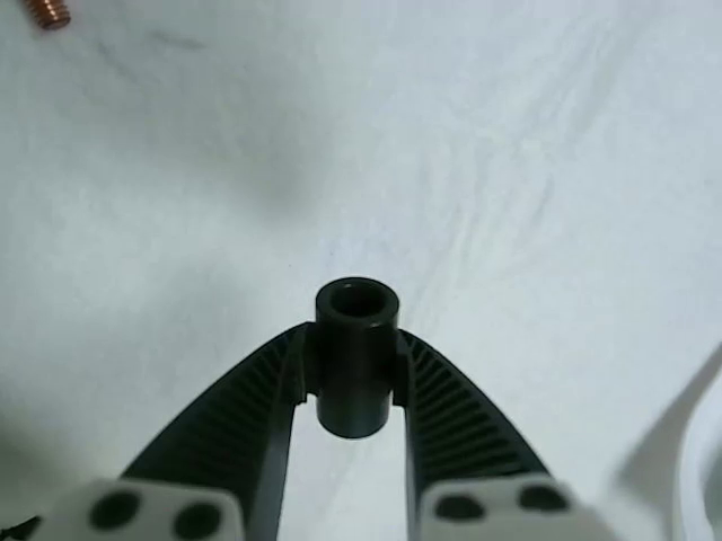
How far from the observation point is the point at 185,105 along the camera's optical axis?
0.159 meters

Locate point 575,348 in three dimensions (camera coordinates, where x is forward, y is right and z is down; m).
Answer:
(0.194, 0.078, 0.030)

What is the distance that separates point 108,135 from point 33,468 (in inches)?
5.04

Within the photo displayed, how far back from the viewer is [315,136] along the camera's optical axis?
165mm

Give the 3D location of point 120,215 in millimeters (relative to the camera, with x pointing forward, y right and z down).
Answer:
(167, -82, -18)

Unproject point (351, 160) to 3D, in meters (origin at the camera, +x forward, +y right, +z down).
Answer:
(0.168, -0.007, -0.036)

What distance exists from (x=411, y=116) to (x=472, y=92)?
0.82 inches

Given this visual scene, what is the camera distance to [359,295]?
0.444ft

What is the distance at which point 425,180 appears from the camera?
0.562ft

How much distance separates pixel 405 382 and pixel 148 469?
0.059m

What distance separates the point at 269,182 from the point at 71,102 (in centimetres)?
6.3

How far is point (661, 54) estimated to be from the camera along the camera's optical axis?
0.543 feet

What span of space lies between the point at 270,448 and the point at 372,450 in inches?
4.60

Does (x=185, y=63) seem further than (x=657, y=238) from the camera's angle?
No

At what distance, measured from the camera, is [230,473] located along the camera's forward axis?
8.3 centimetres

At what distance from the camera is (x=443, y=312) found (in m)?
0.185

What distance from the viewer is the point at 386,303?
12.9 centimetres

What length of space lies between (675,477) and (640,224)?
0.114 m

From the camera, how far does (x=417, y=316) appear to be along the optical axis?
185mm
